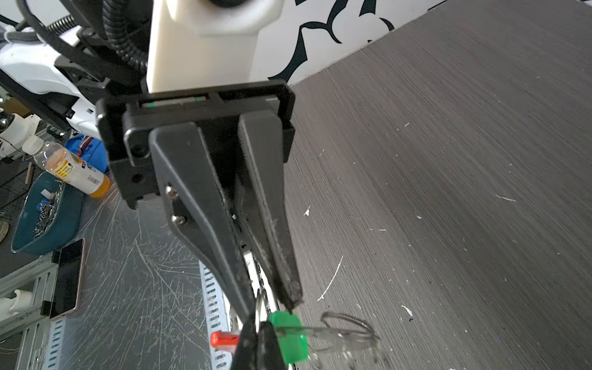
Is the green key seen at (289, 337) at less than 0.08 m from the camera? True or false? False.
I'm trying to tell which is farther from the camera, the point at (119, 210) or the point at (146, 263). The point at (119, 210).
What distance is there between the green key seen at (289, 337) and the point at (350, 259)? Around 0.348 m.
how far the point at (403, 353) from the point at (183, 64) Around 0.413 m.
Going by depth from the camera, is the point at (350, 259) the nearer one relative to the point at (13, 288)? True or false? True.
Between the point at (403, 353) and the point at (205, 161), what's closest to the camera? The point at (205, 161).
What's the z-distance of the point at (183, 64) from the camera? Around 0.106 m.
